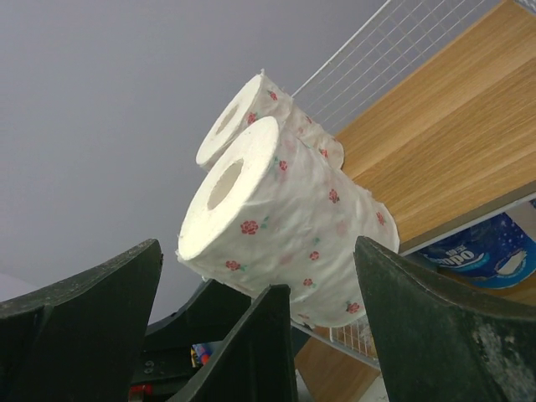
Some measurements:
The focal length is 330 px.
the white roll seen at [276, 217] forward separation from fingertips along the approach axis - 2.4 cm
the white roll seen at [276, 217] left/right from fingers - 1.0 cm to the right
range to the bare paper towel roll seen at [260, 100] from gripper tips - 18.1 cm
